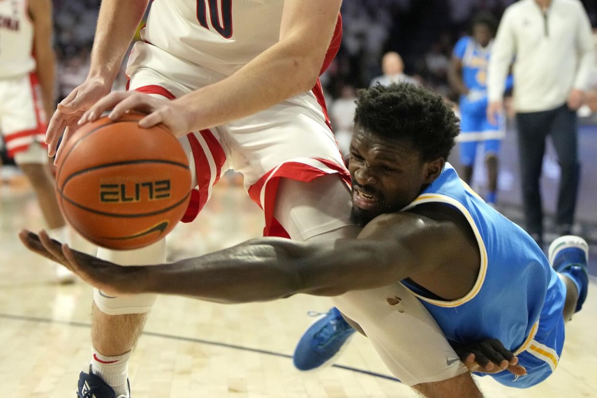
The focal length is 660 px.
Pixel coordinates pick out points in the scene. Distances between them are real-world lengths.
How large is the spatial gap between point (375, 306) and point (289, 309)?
220 centimetres

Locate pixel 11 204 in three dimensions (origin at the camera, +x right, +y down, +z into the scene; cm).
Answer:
(-410, 7, 945)

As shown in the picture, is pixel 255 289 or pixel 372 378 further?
pixel 372 378

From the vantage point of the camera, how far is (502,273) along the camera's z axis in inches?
73.5

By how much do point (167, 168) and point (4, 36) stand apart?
365 centimetres

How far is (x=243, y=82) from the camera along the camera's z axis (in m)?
1.54

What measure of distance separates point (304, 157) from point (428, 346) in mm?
616

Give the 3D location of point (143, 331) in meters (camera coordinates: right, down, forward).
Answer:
(-0.80, 0.69, 3.42)

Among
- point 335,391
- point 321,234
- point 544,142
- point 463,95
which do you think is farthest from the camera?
point 463,95

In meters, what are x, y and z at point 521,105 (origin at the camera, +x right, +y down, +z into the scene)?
(1.87, -0.78, 5.55)

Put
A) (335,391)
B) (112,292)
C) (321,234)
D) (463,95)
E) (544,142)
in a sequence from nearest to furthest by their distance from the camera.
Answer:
(112,292) → (321,234) → (335,391) → (544,142) → (463,95)

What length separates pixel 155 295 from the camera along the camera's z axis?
6.75ft

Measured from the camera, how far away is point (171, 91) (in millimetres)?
2039

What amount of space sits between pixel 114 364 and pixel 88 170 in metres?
0.91

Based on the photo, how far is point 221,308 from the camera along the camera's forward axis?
3.90 metres

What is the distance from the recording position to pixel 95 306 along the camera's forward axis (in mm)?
2092

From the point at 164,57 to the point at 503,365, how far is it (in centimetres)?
139

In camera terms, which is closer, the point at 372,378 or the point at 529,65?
the point at 372,378

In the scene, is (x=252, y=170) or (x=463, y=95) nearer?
(x=252, y=170)

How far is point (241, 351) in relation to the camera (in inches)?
121

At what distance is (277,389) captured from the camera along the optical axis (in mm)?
2613

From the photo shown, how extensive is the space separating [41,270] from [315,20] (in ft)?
12.9

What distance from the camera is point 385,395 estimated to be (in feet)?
8.43
